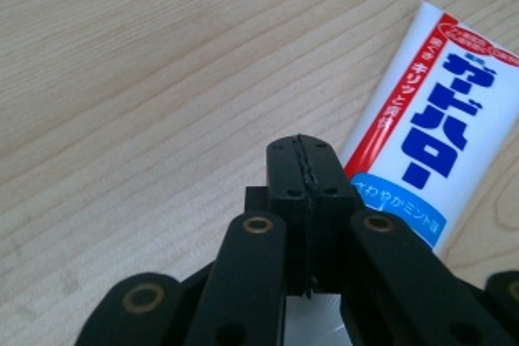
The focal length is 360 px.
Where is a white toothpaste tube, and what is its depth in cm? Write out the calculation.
Location: (456, 87)
Opposite edges: (375, 94), (489, 162)
Size in the image = √((489 - 375)² + (162 - 94)²) = 133 px
Real size ≈ 4.9 cm
Depth = focal length · real size / size in the image = 360 · 4.9 / 133 = 13.3 cm
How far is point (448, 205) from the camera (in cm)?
12.7
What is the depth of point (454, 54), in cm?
14.5
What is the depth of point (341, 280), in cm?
7.9
